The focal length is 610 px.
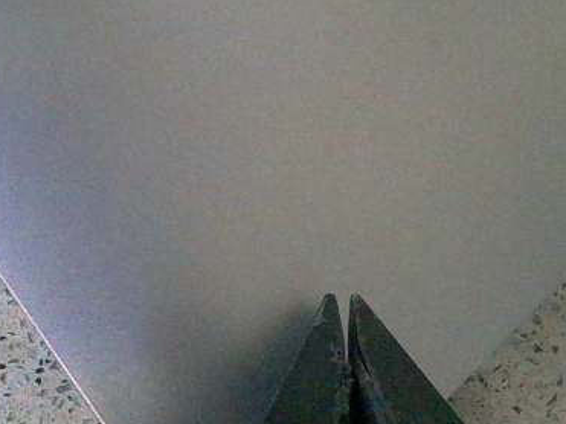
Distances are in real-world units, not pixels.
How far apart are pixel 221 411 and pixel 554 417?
0.316ft

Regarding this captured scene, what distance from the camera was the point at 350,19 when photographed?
0.427 feet

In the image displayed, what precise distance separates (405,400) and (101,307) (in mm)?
71

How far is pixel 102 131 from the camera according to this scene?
12.0 cm

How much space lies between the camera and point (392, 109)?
0.13 meters

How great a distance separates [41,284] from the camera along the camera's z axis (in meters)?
0.13

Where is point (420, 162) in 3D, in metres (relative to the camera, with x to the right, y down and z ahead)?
(0.030, -0.011, 0.134)

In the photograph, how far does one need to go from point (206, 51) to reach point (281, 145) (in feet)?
0.08

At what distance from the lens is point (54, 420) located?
0.497 ft

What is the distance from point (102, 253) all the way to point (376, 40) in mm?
73

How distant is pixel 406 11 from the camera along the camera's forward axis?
135mm

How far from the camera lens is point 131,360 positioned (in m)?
0.12

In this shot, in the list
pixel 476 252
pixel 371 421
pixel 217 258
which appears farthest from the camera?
pixel 476 252

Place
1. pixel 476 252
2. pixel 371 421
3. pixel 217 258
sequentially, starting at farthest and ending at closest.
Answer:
1. pixel 476 252
2. pixel 217 258
3. pixel 371 421

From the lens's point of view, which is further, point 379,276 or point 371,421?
point 379,276

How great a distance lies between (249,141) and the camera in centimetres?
11.8

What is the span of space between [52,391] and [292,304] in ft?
0.24

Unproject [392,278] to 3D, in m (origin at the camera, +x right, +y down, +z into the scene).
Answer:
(0.024, 0.014, 0.133)

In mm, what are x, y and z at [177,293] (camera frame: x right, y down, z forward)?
(-20, 16, 119)

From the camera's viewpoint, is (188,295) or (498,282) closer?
(188,295)

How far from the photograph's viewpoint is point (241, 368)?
4.63 inches
